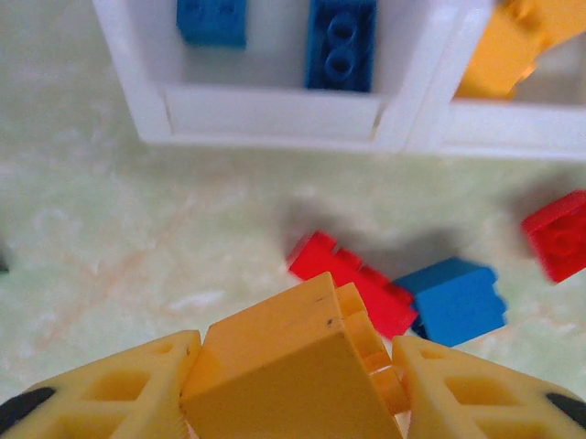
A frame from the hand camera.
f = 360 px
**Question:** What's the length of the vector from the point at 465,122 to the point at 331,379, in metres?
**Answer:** Around 0.132 metres.

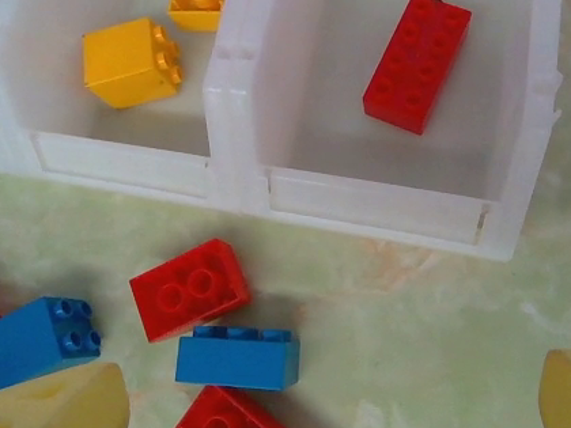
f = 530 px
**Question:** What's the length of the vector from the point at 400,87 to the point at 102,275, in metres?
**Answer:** Around 0.183 metres.

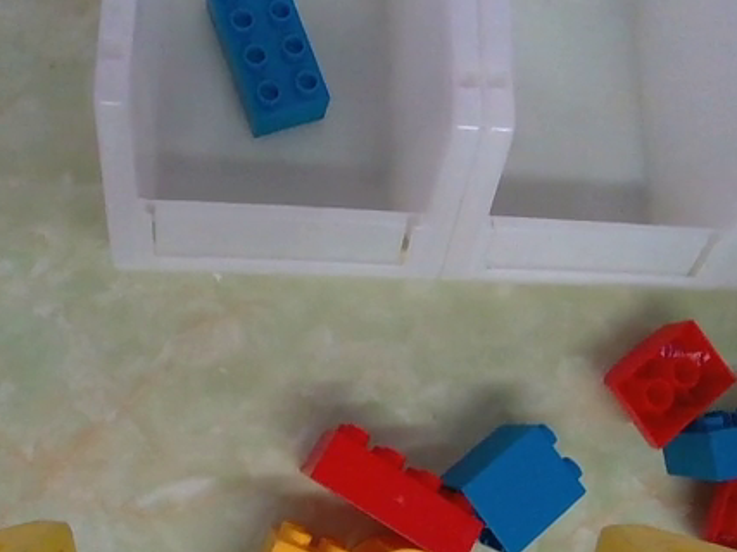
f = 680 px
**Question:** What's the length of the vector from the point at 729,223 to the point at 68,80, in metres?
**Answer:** Around 0.271 metres.

